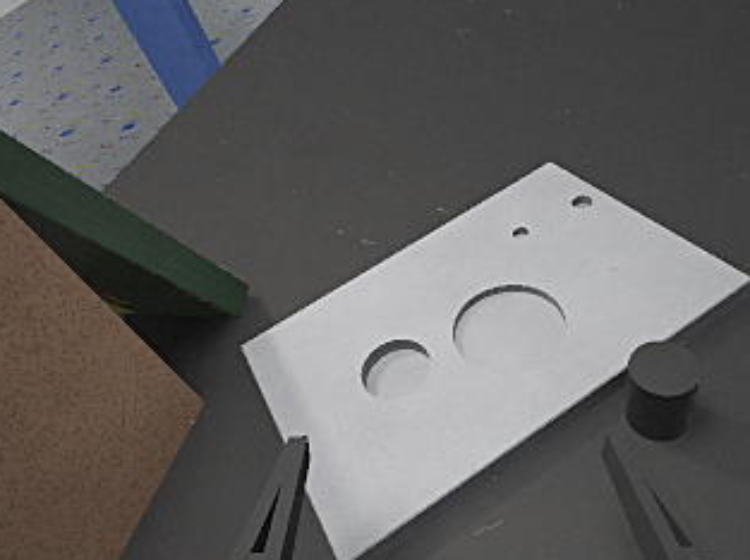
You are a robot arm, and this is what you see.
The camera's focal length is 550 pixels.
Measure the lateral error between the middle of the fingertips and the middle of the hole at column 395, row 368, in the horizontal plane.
~2.1 inches

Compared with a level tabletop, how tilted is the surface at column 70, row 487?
~90°

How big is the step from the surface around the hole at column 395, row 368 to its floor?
~0.2 inches

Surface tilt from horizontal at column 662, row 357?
~0°

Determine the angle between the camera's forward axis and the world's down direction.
~48°

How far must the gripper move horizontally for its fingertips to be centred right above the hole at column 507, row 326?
~2.4 inches

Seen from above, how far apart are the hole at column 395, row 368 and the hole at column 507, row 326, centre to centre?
~1.5 inches

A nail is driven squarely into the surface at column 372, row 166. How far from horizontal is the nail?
~90°

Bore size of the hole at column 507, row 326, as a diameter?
~1.4 inches

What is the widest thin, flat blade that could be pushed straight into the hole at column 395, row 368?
~0.9 inches

